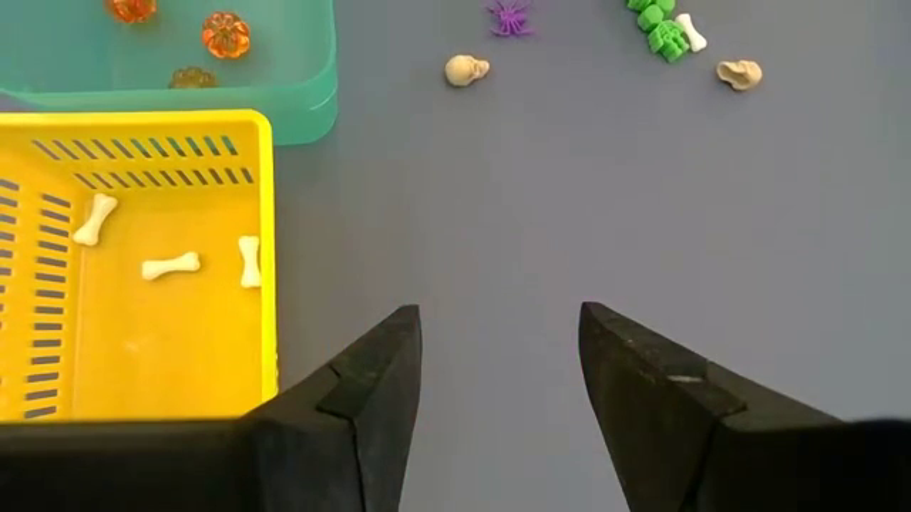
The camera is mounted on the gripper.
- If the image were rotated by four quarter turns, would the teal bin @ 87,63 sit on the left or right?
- Left
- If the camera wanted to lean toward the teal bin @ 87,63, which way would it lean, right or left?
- Left
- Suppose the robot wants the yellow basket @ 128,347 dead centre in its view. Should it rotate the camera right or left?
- Left
